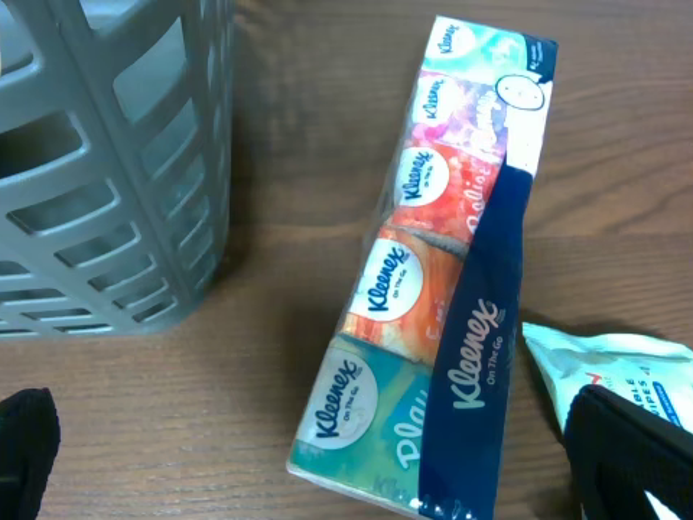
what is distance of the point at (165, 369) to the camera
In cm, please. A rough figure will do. 23
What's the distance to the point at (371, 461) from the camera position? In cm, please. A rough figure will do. 17
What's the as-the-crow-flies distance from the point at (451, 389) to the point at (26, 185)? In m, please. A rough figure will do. 0.15
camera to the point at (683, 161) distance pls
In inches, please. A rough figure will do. 12
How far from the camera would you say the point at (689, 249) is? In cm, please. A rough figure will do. 29
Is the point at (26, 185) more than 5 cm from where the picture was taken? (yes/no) yes
